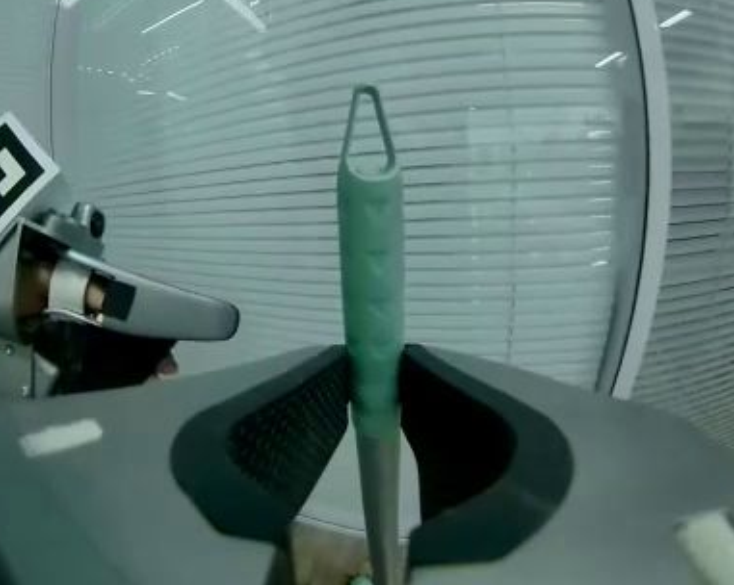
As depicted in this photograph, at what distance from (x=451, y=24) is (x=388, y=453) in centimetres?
39.2

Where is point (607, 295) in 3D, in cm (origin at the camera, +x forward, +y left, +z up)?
(33.5, -32.3, -2.3)

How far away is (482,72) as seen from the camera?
0.248m

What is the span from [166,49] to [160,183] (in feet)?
0.758

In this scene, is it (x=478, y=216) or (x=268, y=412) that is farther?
(x=478, y=216)

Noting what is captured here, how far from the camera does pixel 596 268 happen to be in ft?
1.059

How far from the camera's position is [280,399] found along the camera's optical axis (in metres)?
0.077

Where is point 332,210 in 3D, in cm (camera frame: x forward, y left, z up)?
(36.5, 4.6, 10.4)

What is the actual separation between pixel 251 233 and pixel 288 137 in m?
0.154

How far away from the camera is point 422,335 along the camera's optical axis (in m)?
0.417

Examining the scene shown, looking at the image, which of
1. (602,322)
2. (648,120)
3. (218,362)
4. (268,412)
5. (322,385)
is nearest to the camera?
(268,412)

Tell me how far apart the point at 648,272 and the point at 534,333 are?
168 mm

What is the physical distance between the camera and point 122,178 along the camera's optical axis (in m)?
0.446

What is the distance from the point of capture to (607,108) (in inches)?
9.11

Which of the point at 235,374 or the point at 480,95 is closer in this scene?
the point at 235,374

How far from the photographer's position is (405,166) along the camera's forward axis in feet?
1.041

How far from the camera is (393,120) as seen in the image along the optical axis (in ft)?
0.967

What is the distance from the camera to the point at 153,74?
33.8cm

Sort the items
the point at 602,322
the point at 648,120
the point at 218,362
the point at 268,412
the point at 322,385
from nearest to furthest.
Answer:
the point at 268,412 < the point at 322,385 < the point at 648,120 < the point at 602,322 < the point at 218,362

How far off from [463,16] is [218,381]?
0.389 meters

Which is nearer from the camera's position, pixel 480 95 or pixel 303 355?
pixel 303 355

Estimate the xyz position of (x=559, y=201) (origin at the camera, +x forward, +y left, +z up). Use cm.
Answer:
(29.6, -23.2, 9.8)

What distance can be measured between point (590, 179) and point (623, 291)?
158 millimetres
